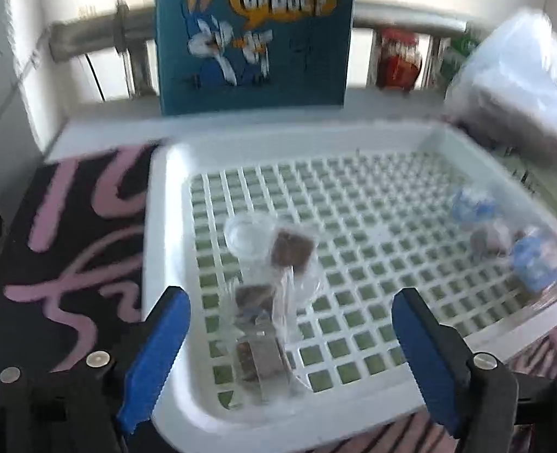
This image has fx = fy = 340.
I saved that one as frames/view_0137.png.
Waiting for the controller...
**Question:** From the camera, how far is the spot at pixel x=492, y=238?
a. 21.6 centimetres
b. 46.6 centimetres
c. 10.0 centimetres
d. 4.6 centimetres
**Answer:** a

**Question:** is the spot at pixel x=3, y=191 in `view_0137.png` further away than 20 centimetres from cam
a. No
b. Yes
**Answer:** b

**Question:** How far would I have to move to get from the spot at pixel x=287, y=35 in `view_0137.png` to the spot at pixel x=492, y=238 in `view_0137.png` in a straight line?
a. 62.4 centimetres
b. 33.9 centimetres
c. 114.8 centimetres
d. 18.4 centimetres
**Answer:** b

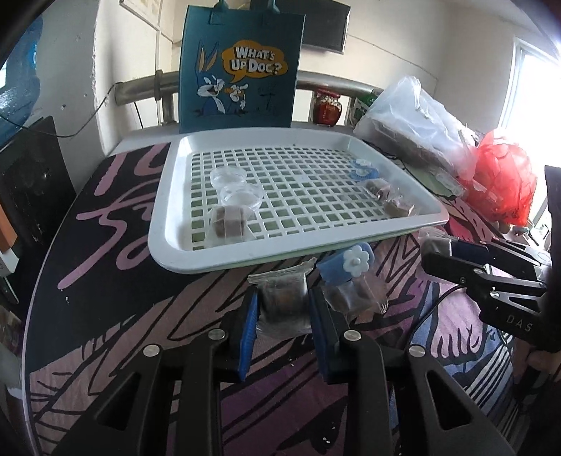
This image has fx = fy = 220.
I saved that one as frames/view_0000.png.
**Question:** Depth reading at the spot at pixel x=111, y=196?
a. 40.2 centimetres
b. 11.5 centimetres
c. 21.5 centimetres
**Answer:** c

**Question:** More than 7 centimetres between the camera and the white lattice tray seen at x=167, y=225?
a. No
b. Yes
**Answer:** b

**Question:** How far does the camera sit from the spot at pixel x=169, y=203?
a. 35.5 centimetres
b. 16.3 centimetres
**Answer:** b

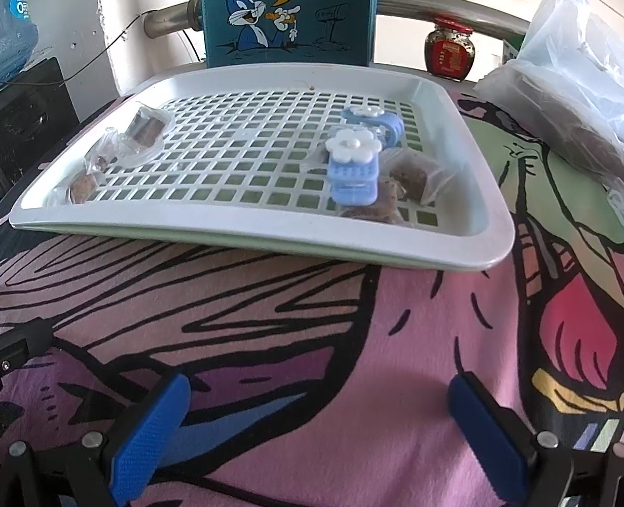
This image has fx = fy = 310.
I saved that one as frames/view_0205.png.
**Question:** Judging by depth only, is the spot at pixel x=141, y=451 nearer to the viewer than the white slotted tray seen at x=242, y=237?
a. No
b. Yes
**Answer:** b

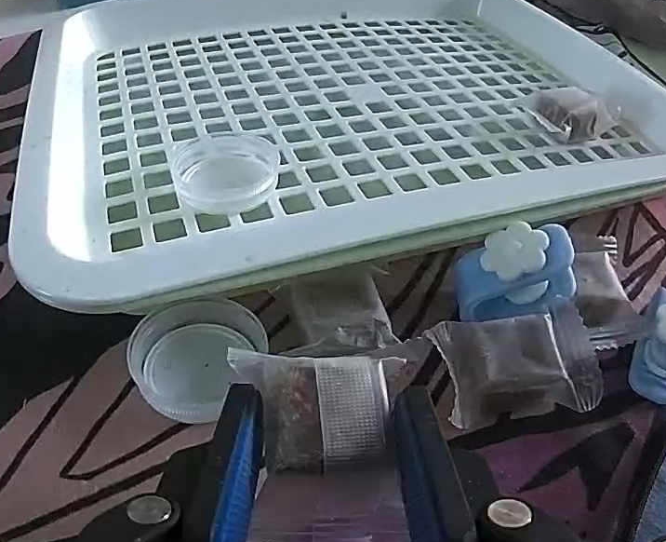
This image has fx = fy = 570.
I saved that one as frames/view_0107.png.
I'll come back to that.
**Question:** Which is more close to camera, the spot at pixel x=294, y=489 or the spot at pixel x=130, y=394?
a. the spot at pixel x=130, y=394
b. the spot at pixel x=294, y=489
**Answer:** b

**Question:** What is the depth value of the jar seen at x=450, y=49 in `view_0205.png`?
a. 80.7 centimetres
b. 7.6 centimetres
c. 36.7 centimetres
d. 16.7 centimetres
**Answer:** c

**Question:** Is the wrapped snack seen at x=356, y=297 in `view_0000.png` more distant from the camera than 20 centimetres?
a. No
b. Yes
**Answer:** a

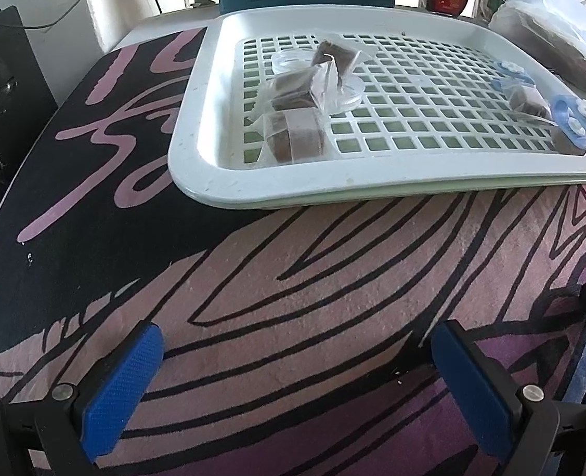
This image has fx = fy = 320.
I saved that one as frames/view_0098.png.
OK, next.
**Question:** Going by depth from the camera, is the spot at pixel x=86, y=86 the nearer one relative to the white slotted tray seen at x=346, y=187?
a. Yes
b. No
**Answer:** b

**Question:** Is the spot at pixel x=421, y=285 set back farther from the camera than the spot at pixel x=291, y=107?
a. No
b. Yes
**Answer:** a

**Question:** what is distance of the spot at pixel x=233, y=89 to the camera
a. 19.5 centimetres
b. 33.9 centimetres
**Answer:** a

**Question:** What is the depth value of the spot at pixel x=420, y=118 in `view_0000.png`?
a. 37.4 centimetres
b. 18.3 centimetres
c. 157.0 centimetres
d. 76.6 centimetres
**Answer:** a

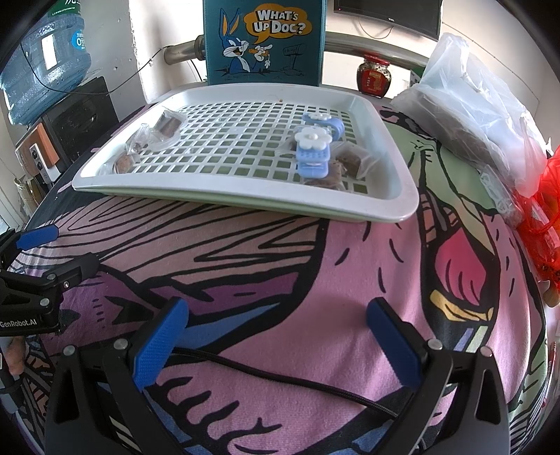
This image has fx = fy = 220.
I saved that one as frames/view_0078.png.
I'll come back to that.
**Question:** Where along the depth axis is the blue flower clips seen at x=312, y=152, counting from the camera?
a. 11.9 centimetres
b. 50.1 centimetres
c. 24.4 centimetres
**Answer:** a

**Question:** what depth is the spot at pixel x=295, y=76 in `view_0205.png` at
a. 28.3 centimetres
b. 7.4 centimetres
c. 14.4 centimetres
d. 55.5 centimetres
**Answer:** a

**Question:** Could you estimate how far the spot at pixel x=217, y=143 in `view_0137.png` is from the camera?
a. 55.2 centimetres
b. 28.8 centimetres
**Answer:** b

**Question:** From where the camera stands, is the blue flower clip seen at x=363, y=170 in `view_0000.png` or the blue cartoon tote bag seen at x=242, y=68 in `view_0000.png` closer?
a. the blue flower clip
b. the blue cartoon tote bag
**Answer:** a

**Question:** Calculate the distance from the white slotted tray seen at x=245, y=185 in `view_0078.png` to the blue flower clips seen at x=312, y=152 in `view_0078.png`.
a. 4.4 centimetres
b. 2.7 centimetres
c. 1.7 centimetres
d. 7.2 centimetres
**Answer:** a

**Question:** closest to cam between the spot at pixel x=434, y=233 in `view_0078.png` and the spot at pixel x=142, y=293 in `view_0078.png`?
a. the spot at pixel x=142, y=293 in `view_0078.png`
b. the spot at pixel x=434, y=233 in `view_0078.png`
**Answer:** a

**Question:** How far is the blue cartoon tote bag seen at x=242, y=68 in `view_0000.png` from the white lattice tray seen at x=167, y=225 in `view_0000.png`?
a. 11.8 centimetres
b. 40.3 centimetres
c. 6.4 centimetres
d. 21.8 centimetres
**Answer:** b

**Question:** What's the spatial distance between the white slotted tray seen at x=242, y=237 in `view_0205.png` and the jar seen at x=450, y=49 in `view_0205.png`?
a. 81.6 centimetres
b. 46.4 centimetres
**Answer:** b

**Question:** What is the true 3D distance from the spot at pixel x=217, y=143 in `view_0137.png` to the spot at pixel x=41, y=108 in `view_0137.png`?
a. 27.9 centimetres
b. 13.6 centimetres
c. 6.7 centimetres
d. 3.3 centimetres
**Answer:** a

